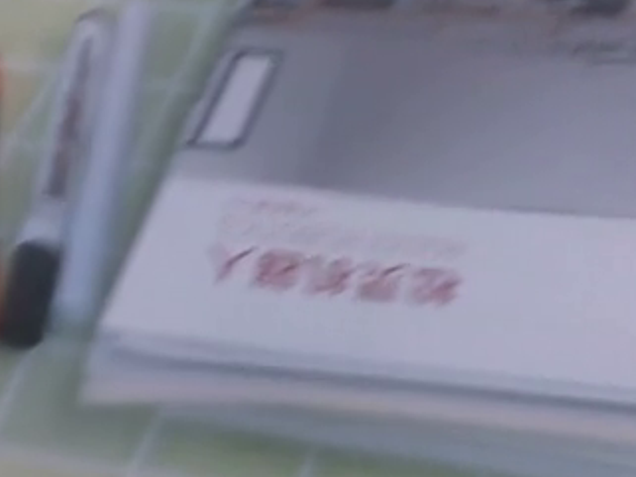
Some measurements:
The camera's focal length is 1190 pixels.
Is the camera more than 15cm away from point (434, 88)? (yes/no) yes
